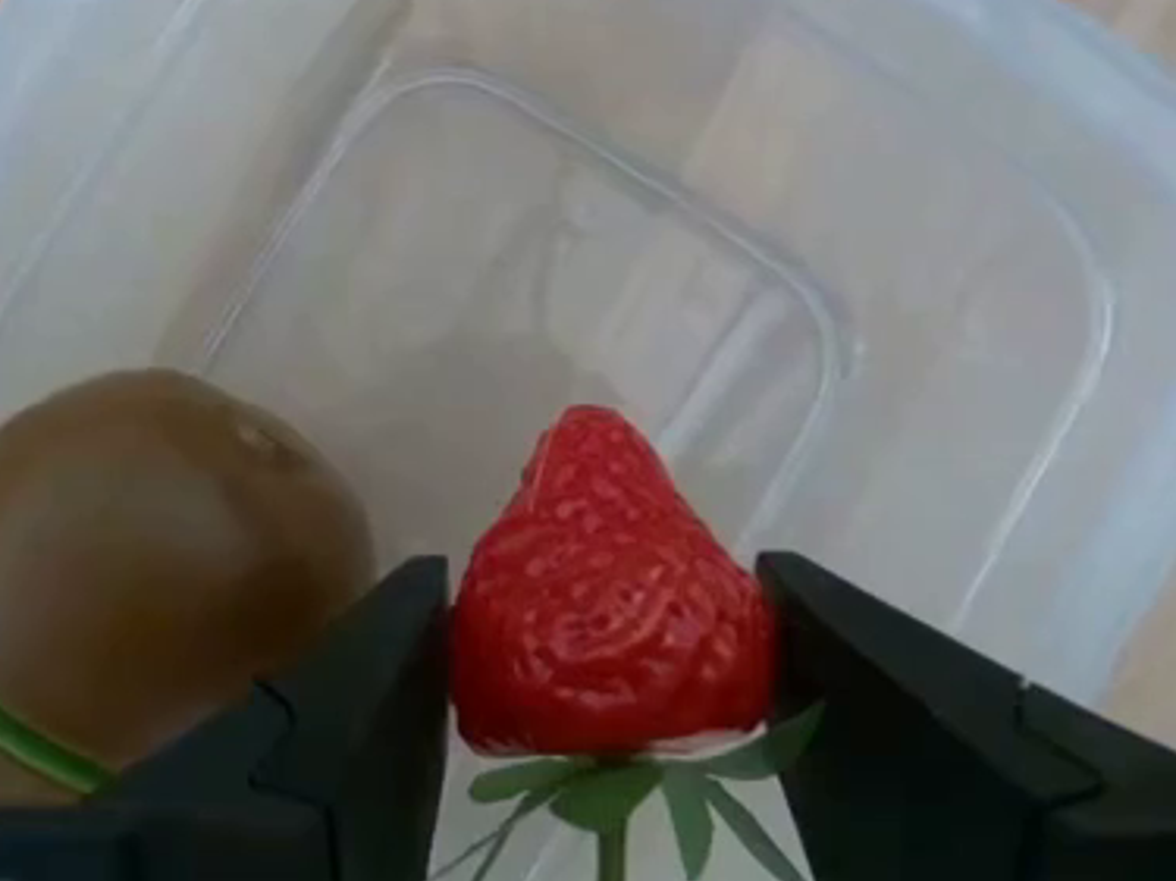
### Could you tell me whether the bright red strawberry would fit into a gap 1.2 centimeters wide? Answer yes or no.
No.

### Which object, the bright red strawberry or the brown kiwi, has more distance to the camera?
My answer is the brown kiwi.

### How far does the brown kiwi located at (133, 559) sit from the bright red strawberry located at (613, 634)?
About 5.5 centimeters apart.

